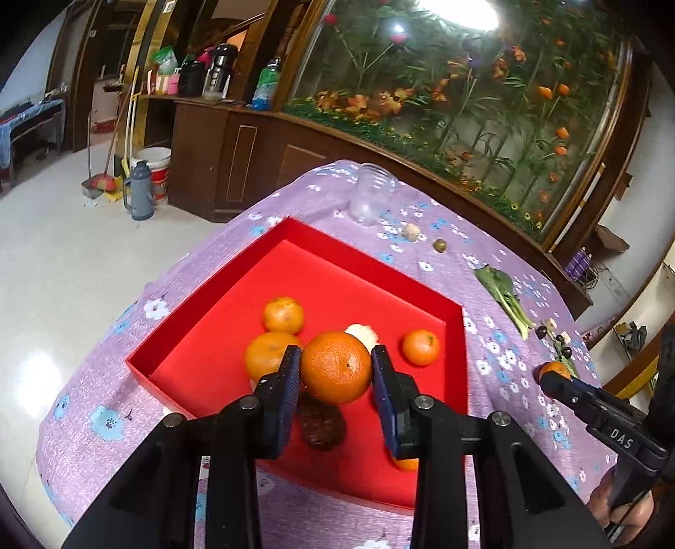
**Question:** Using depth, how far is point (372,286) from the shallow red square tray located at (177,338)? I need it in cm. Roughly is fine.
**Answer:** 21 centimeters.

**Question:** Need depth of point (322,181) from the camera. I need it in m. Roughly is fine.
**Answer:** 0.47 meters.

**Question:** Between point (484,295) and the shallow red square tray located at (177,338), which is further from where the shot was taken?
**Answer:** Point (484,295).

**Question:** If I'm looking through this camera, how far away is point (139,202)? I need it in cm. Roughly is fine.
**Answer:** 117 centimeters.

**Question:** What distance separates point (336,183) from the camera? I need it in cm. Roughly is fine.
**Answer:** 49 centimeters.

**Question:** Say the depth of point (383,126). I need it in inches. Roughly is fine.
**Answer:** 46 inches.

